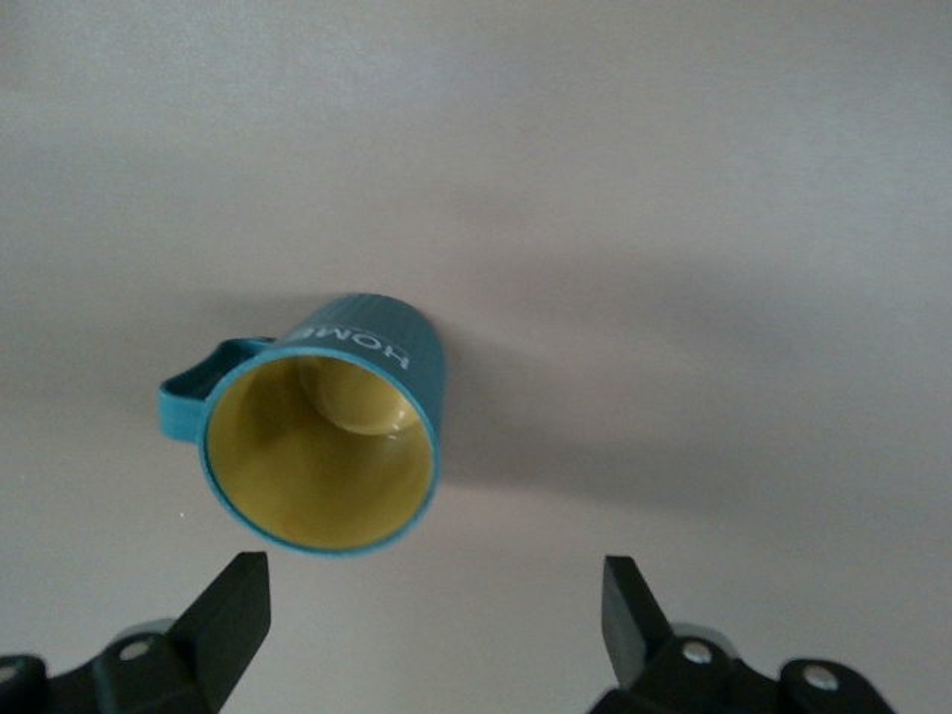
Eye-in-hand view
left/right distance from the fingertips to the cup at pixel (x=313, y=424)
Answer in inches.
It's 2.8 in to the left.
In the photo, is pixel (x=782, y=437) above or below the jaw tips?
In the photo, pixel (x=782, y=437) is above the jaw tips.
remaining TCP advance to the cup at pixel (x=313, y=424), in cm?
Approx. 12.3 cm.
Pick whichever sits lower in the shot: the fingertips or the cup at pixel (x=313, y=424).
The fingertips are lower in the shot.
